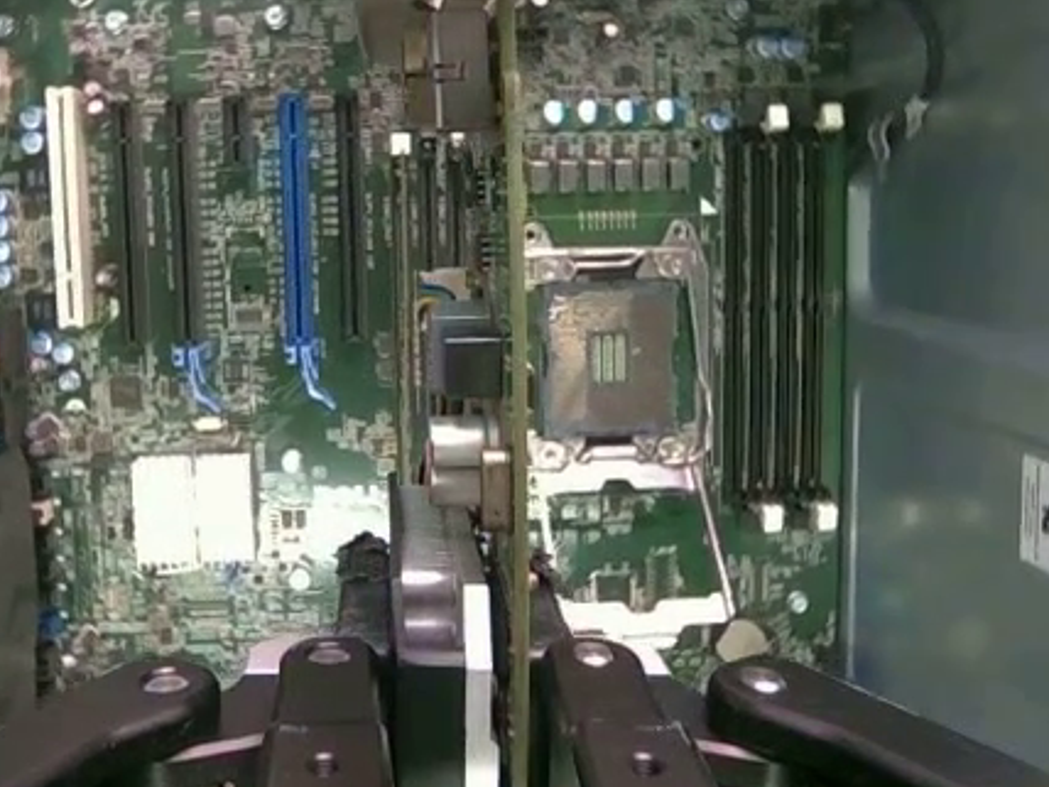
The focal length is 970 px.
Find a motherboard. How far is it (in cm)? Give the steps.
Location: (236, 239)
Edge pixels: (19, 367), (843, 279)
Apparent span = sqrt((843 - 19)**2 + (367 - 279)**2) = 829 px
Physical span ~ 31.1 cm
Distance from the camera = focal length * physical span / apparent span = 970 * 31.1 / 829 = 36.4 cm
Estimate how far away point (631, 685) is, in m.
0.10
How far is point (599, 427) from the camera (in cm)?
36.4
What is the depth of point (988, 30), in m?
0.27
